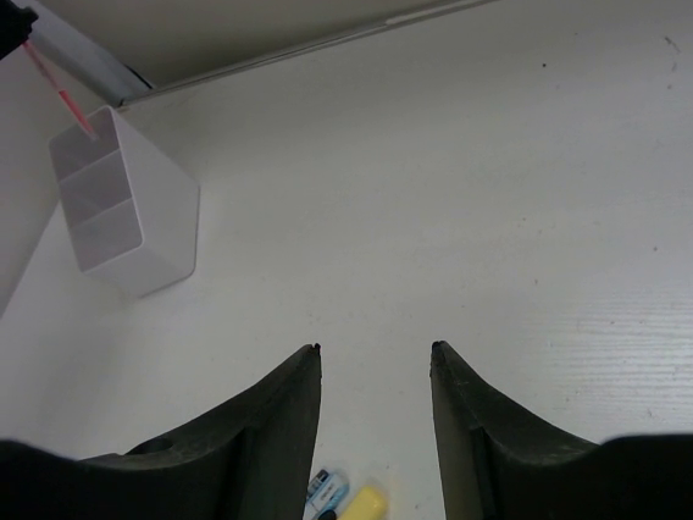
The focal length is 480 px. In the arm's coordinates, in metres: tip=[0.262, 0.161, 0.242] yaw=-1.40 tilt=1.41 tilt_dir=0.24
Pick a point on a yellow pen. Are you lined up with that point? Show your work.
Yellow pen: at (326, 519)
Spot straight below the gripper: (519, 468)
Error right in the picture ≈ -0.146 m
Error up in the picture ≈ -0.027 m
Picture right, in the arm's axes = (cos(yaw), sin(yaw)) = (cos(-1.40), sin(-1.40)) = (0.170, -0.985)
Picture up, in the arm's axes = (-sin(yaw), cos(yaw)) = (0.985, 0.170)
Move = error right · picture right + error up · picture up = -0.146 · (0.170, -0.985) + (-0.027) · (0.985, 0.170) = (-0.051, 0.139) m
Target = tip + move = (0.262, 0.161) + (-0.051, 0.139) = (0.211, 0.300) m
Length of the move = √((-0.051)² + 0.139²) = 0.148 m
Lined up (within 0.02 m)? 0.148 ≥ 0.02, so no
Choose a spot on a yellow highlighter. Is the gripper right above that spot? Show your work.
Yellow highlighter: at (367, 509)
Spot straight below the gripper: (519, 468)
Error right in the picture ≈ -0.106 m
Error up in the picture ≈ -0.022 m
Picture right, in the arm's axes = (cos(yaw), sin(yaw)) = (cos(-1.40), sin(-1.40)) = (0.170, -0.985)
Picture up, in the arm's axes = (-sin(yaw), cos(yaw)) = (0.985, 0.170)
Move = error right · picture right + error up · picture up = -0.106 · (0.170, -0.985) + (-0.022) · (0.985, 0.170) = (-0.040, 0.101) m
Target = tip + move = (0.262, 0.161) + (-0.040, 0.101) = (0.222, 0.262) m
Length of the move = √((-0.040)² + 0.101²) = 0.109 m
Lined up (within 0.02 m)? 0.109 ≥ 0.02, so no
